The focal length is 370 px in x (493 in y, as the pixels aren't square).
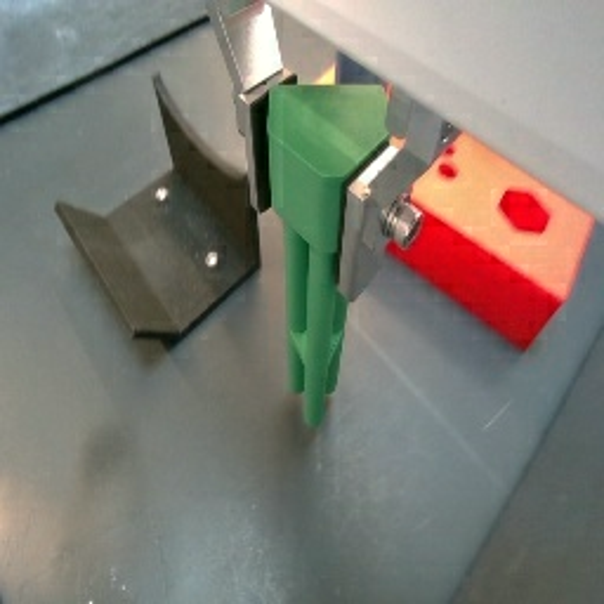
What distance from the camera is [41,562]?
0.682 ft

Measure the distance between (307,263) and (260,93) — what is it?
0.182 ft

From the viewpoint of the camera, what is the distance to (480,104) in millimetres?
67

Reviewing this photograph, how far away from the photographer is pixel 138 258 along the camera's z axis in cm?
29.5

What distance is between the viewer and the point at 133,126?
38.0 cm

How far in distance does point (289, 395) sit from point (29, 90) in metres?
0.374

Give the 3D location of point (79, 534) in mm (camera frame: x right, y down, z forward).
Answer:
(-127, 103, 214)

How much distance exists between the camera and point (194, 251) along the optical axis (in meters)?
0.298

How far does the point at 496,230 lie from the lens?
9.92 inches

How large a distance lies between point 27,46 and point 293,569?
0.459 meters

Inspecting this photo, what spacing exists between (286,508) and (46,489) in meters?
0.149

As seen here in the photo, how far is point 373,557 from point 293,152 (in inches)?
6.97

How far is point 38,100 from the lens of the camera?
1.287ft

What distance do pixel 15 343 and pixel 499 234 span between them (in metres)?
0.351

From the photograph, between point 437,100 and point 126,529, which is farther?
point 126,529

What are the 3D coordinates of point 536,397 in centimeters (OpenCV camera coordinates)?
(16.7, 5.0, 25.2)

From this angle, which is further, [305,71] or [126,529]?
[305,71]

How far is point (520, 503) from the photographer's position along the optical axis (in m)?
0.209

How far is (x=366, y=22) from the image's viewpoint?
0.079 metres

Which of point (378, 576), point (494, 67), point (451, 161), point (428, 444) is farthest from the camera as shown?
point (451, 161)

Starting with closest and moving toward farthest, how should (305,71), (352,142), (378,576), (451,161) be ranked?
(352,142) < (378,576) < (451,161) < (305,71)

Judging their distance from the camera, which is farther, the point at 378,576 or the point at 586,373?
the point at 586,373

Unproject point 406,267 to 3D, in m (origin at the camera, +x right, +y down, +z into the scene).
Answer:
(0.092, -0.021, 0.301)
